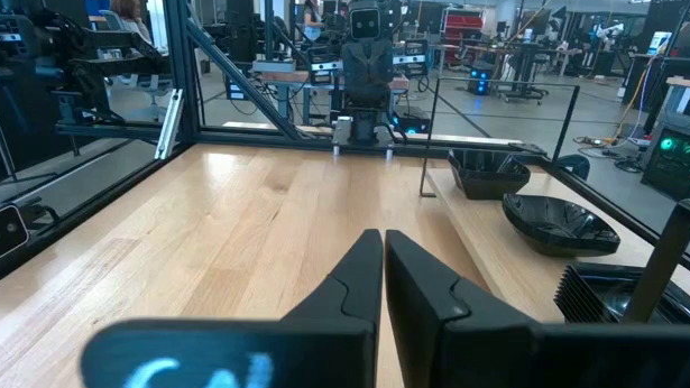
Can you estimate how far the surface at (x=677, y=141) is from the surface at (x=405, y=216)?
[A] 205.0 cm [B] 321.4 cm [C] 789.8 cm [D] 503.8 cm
[B] 321.4 cm
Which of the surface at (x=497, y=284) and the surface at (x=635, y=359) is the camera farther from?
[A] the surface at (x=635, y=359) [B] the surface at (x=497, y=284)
[B] the surface at (x=497, y=284)
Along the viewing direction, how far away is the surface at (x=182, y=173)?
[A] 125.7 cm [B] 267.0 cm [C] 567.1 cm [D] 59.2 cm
[D] 59.2 cm
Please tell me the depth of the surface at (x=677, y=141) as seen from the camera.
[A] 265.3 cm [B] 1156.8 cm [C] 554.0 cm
[A] 265.3 cm
